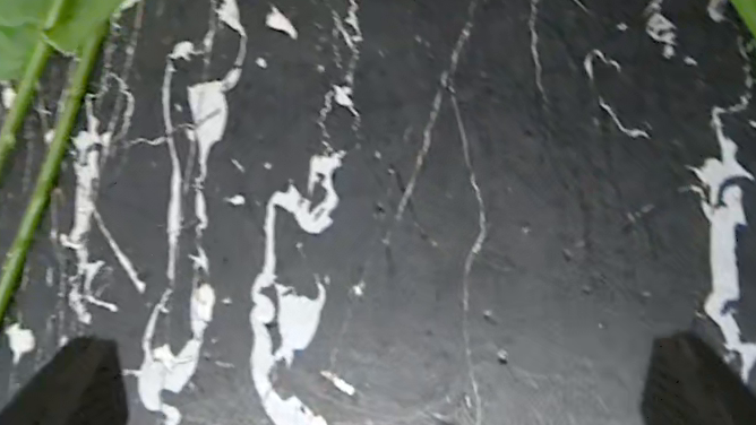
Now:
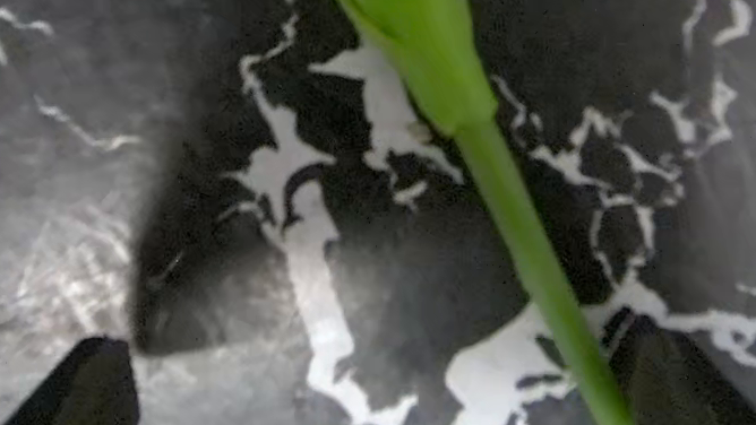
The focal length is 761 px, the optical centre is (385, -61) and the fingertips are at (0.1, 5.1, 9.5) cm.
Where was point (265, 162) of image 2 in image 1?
[712, 167]
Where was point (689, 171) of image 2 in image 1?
out of view
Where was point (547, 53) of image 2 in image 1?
out of view
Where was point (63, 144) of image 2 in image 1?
[606, 125]
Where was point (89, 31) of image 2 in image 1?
[639, 72]
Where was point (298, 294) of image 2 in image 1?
[713, 250]
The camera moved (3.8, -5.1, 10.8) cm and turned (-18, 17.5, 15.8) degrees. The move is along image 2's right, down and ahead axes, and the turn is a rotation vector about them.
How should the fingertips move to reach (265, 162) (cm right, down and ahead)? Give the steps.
In image 1: (712, 167)
Lens distortion: small
Without the rotation = (712, 167) rotated by (18, -17.5, -15.8) degrees = (470, -142)
Disparity in y = -142 - 162 = -304 px
Pixels from centre = -142 - (-61) = -81 px
Depth = (focal length * move down - pixels from centre * move ahead) / disparity = (761 * (-5.1) - (-81) * 10.8) / (-304) = (-3881.1 - (-874.8)) / (-304) = -3006.3 / (-304) = 9.9 cm
Right of the camera ~ -1.6 cm
Down from the camera ~ 2.7 cm
Offset = (right, down, depth) - fingertips = (-1.6, 2.7, 9.9) - (0.1, 5.1, 9.5) = (-1.7, -2.4, 0.4) cm
Is that point where the fingertips would close? no
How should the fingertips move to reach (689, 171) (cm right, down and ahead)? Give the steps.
In image 1: out of view, so can't triangulate
Estimated depth ~ 9.4 cm
Right of the camera ~ 3.8 cm
Down from the camera ~ 2.7 cm
Offset = (right, down, depth) - fingertips = (3.8, 2.7, 9.4) - (0.1, 5.1, 9.5) = (3.7, -2.4, -0.1) cm
Is that point where the fingertips would close? no
